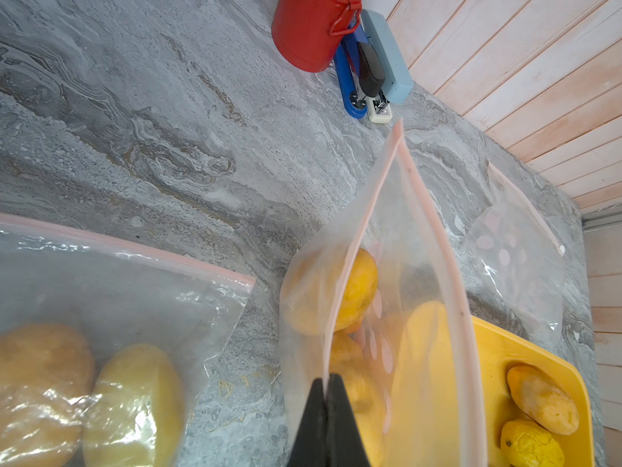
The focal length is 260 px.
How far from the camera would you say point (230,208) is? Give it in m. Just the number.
0.286
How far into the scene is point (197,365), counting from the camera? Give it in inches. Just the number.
9.6
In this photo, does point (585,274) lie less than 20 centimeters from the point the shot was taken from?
no
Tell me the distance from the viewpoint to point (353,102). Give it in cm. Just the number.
37.5
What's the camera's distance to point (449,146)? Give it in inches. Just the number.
17.8
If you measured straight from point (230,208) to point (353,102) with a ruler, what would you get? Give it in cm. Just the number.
22.9
